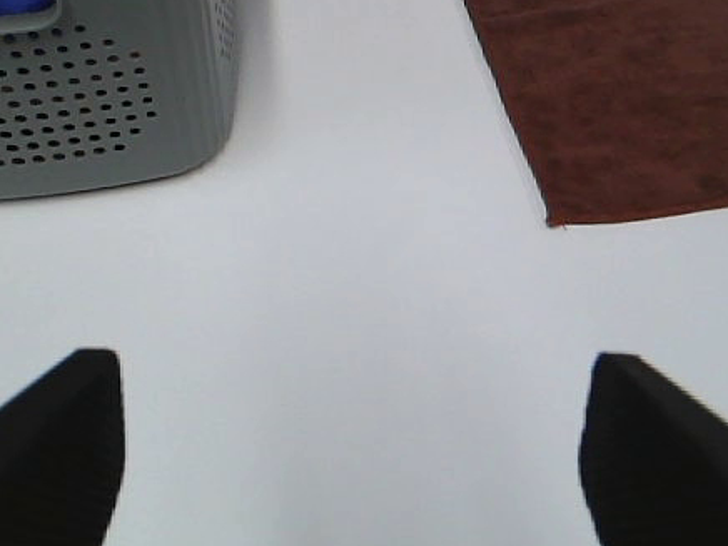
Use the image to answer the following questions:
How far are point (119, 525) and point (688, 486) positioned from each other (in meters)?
0.316

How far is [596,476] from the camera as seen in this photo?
0.390 ft

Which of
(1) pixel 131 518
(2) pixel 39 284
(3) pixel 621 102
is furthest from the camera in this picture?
(3) pixel 621 102

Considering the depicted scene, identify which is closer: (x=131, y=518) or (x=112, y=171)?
(x=131, y=518)

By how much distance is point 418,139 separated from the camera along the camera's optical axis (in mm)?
494

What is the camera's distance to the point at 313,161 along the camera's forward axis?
1.586ft

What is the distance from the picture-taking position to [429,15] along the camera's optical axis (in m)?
0.559

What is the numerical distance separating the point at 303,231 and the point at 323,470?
135mm

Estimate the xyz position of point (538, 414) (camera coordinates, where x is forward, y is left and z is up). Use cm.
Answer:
(39.4, -8.1, -6.6)

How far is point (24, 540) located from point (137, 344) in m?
0.332

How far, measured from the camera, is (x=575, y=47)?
540 millimetres

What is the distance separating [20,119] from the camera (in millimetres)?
399

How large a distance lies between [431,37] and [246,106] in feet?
0.450

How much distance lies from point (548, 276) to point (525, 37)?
0.632 feet

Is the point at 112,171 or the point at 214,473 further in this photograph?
the point at 112,171

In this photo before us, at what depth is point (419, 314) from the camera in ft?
1.393

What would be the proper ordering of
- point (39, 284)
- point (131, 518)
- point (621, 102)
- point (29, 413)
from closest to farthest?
point (29, 413) < point (131, 518) < point (39, 284) < point (621, 102)

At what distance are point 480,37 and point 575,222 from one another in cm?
16.1

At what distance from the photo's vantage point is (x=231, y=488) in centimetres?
37.4

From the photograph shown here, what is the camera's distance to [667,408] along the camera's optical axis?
10.2cm

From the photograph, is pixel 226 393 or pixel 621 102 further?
pixel 621 102

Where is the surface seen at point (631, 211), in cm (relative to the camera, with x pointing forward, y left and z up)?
(46.3, -15.0, 3.5)

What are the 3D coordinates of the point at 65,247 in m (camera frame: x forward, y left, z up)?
(0.446, 0.161, 0.014)
